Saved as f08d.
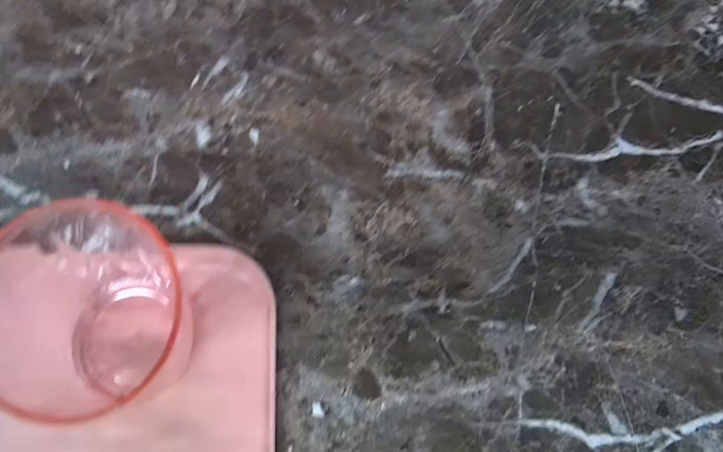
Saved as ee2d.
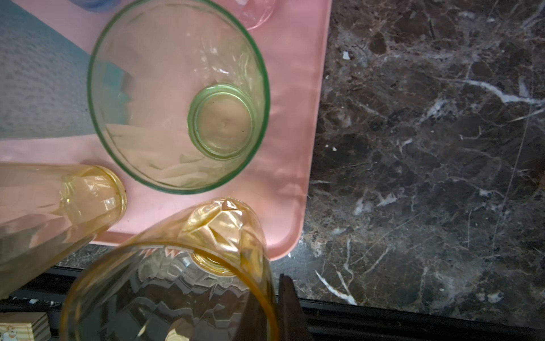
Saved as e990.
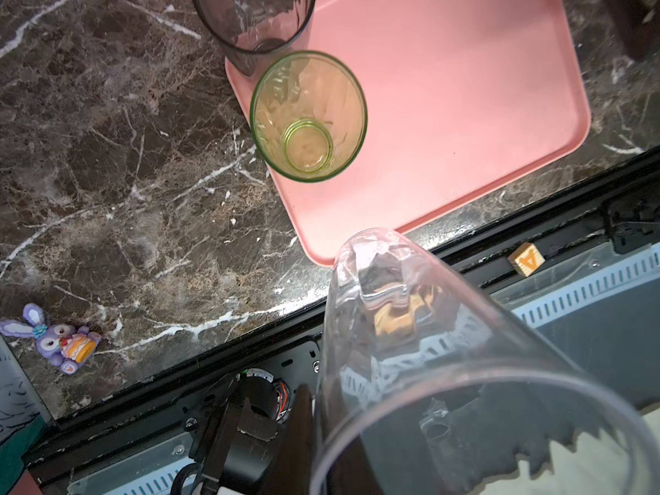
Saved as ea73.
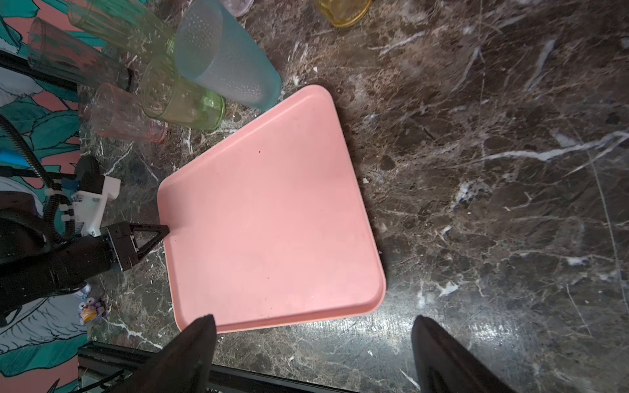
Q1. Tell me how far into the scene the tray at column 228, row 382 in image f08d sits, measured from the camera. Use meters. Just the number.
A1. 0.297

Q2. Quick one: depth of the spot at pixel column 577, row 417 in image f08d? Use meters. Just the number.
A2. 0.316

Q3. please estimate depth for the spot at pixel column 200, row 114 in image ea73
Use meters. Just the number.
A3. 0.335

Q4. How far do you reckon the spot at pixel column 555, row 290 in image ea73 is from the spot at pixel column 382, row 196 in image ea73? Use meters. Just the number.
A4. 0.161

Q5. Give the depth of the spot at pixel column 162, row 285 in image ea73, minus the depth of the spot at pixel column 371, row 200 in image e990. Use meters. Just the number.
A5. 0.090

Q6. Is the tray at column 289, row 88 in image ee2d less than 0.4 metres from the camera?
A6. yes

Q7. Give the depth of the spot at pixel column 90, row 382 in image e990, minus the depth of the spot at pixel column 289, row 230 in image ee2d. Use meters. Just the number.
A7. 0.163

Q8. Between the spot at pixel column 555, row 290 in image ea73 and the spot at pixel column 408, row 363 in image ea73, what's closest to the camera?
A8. spot at pixel column 555, row 290 in image ea73

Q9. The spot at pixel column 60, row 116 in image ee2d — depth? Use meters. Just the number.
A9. 0.120

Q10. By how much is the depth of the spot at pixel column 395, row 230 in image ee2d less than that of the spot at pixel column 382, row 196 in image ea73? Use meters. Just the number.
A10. 0.057

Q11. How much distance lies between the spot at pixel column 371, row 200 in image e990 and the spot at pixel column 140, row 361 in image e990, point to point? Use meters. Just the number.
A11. 0.355

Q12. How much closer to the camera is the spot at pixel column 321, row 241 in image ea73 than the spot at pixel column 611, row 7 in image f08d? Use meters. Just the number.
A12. 0.123

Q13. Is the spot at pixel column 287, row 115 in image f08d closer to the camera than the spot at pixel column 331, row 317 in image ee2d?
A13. no

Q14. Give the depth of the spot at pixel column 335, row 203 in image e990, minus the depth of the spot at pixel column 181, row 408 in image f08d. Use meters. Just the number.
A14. 0.053

